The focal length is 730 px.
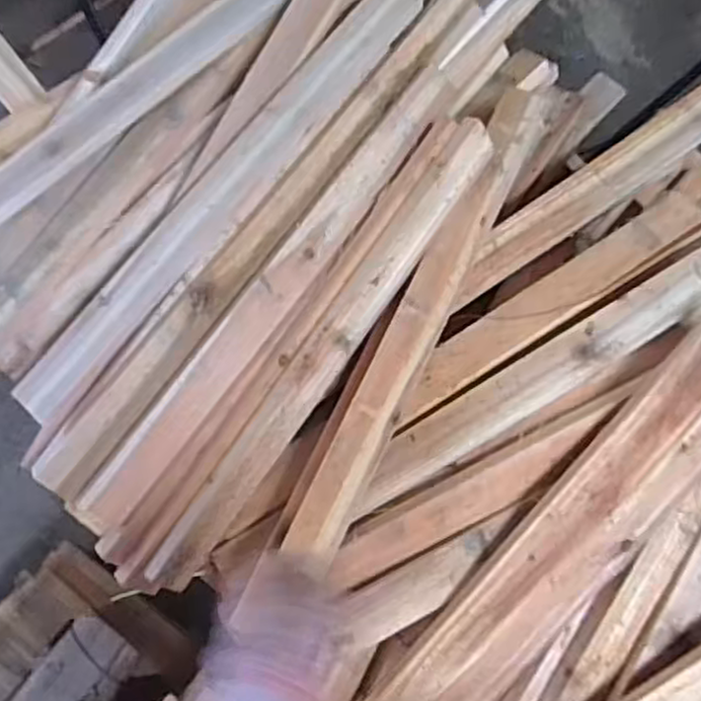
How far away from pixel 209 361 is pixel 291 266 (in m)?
0.112

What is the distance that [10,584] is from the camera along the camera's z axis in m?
1.900

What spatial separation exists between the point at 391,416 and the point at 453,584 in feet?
0.497

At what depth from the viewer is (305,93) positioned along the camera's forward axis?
2.133 ft

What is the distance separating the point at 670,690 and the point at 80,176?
665 mm

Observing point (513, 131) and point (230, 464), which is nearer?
point (230, 464)

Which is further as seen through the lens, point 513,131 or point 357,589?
point 513,131

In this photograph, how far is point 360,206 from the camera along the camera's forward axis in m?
0.664

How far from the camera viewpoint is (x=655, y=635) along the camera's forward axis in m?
0.657

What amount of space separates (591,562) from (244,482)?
0.296 meters

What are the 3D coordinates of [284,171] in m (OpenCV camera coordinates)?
(-0.061, -0.161, 0.657)

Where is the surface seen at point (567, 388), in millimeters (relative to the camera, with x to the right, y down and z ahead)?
(178, 32, 654)

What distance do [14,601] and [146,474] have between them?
1494mm

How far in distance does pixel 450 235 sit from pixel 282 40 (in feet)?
0.751

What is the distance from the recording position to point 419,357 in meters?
0.655

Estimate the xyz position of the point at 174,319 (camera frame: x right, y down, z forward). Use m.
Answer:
(-0.156, -0.028, 0.632)

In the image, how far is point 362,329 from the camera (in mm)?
662

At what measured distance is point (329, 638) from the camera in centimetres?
63.7

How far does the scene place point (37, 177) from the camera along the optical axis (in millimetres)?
654

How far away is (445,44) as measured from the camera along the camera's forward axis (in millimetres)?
699
